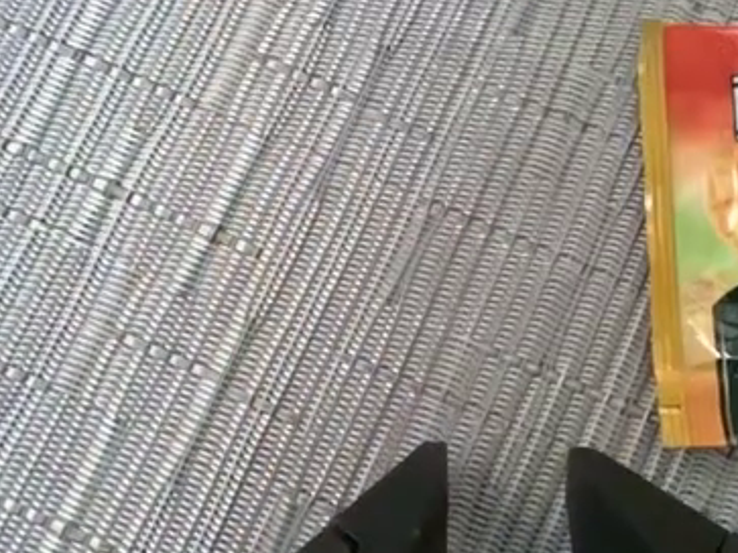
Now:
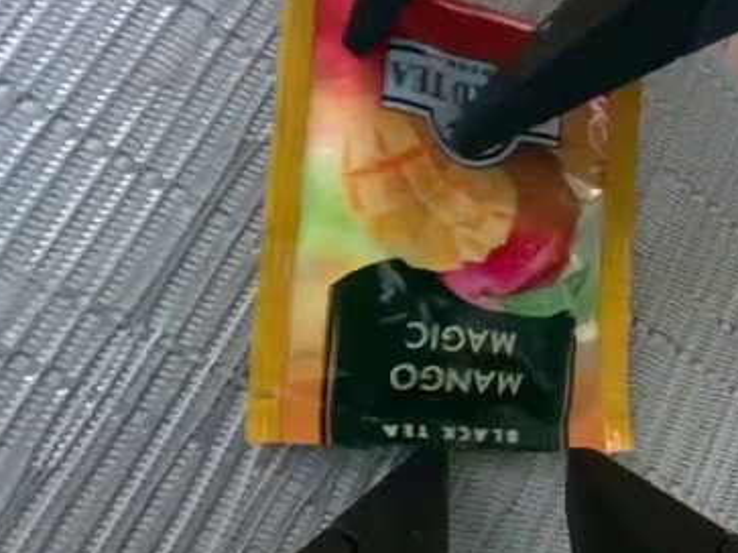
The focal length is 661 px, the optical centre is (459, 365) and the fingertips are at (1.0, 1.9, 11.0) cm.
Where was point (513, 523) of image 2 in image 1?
out of view
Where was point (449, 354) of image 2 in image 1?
out of view
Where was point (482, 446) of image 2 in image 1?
out of view
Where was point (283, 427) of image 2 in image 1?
[692, 433]
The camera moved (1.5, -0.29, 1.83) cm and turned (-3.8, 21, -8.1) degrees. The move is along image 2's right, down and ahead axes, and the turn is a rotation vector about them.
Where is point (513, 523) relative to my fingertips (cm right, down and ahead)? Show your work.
Match in image 1: out of view, so can't triangulate
Depth by eye ~ 11.7 cm
Right of the camera = (x - centre x) * depth / focal length = (513 - 459) * 11.7 / 661 = 1.0 cm
Down from the camera = (y - centre y) * depth / focal length = (523 - 365) * 11.7 / 661 = 2.8 cm
From the fingertips = (right, down, depth) - fingertips = (1.0, 2.8, 11.7) - (1.0, 1.9, 11.0) = (0.0, 0.9, 0.7) cm
Between the fingers? maybe
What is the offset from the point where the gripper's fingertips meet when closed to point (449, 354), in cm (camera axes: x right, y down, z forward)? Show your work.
Match in image 1: out of view, so can't triangulate
Depth by eye ~ 10.8 cm
Right of the camera = (x - centre x) * depth / focal length = (449 - 459) * 10.8 / 661 = -0.2 cm
Down from the camera = (y - centre y) * depth / focal length = (354 - 365) * 10.8 / 661 = -0.2 cm
From the fingertips = (right, down, depth) - fingertips = (-0.2, -0.2, 10.8) - (1.0, 1.9, 11.0) = (-1.2, -2.1, -0.2) cm
Between the fingers? no
